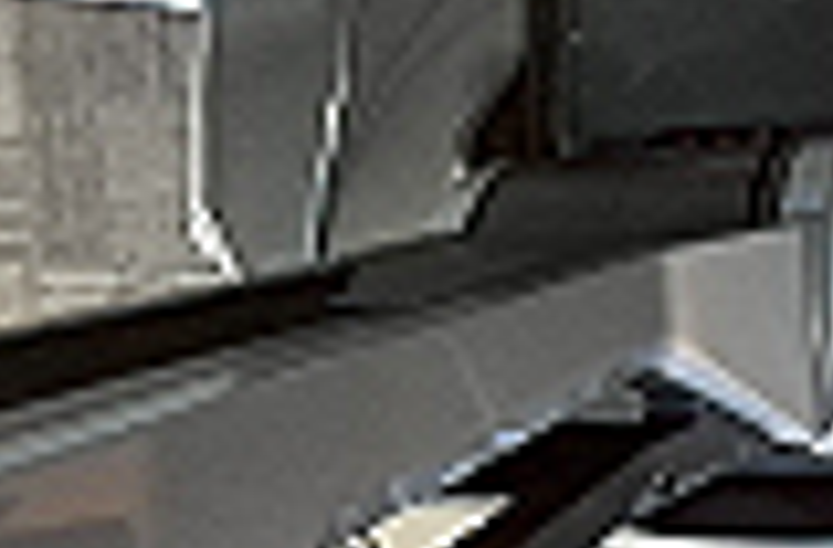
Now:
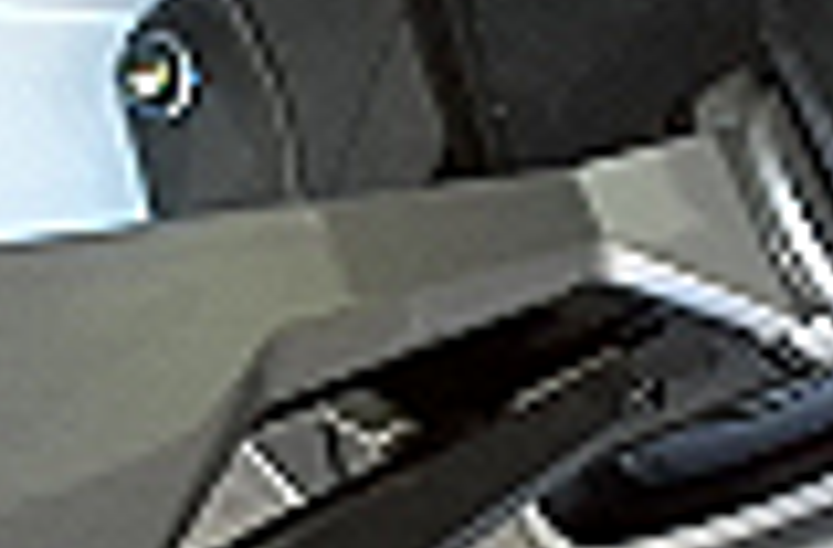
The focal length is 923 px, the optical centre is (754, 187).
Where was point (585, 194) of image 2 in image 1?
[669, 280]
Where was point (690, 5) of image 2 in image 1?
[812, 18]
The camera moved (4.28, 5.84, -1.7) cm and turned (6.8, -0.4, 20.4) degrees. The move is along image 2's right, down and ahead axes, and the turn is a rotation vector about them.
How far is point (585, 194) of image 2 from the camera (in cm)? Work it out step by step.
Same point in image 1: (669, 280)
Lens distortion: small
Corrected for the turn = (669, 280) rotated by (-6.8, 0.4, -20.4) degrees = (732, 414)
Parallax in y = 414 - 194 = 220 px
Pixels from centre = 414 - 187 = 227 px
Depth = (focal length · move down - pixels from centre · move ahead) / parallax = (923 · 5.84 - 227 · (-1.7)) / 220 = (5390.32 - (-385.9)) / 220 = 5776.22 / 220 = 26.3 cm
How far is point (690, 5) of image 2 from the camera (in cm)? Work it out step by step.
Same point in image 1: (812, 18)
Lens distortion: small
Corrected for the turn = (812, 18) rotated by (-6.8, 0.4, -20.4) degrees = (775, 117)
Parallax in y = 117 - 5 = 112 px
Pixels from centre = 117 - 187 = -70 px
Depth = (focal length · move down - pixels from centre · move ahead) / parallax = (923 · 5.84 - (-70) · (-1.7)) / 112 = (5390.32 - 119) / 112 = 5271.32 / 112 = 47.1 cm
